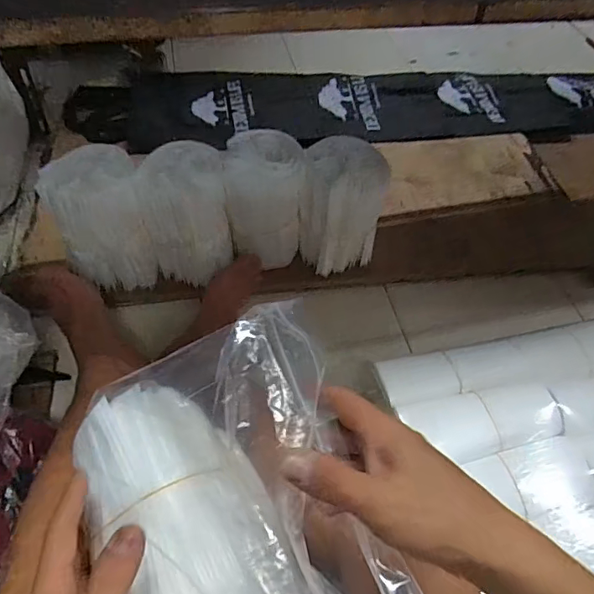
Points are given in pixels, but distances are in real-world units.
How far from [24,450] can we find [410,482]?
1.689ft

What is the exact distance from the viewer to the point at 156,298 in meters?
0.735

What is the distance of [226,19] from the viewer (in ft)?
1.253

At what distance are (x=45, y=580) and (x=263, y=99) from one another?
41.37 inches

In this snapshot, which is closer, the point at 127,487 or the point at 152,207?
the point at 127,487

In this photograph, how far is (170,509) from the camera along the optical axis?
345mm

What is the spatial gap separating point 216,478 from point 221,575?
6.2cm

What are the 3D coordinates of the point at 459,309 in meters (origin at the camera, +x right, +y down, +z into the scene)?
(0.263, 0.020, 0.821)

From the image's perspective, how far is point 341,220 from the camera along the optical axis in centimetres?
73.8

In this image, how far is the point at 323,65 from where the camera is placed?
139.6 cm

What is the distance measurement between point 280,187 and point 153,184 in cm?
17.1

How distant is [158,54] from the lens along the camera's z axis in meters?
1.227

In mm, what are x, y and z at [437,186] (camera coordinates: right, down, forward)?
(269, -212, 973)

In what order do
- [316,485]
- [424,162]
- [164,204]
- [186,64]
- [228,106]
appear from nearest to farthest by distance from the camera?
1. [316,485]
2. [164,204]
3. [424,162]
4. [228,106]
5. [186,64]

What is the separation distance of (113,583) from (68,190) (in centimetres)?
53.8

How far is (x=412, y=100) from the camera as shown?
117.3 cm

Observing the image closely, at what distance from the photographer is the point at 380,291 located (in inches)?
33.98

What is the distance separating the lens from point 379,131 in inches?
43.31

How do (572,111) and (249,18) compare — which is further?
(572,111)

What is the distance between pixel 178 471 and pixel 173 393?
7.3cm

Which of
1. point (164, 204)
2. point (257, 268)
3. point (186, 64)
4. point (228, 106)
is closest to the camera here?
point (164, 204)

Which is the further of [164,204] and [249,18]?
[164,204]

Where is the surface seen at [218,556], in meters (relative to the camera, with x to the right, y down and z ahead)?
(-0.052, 0.171, 0.334)
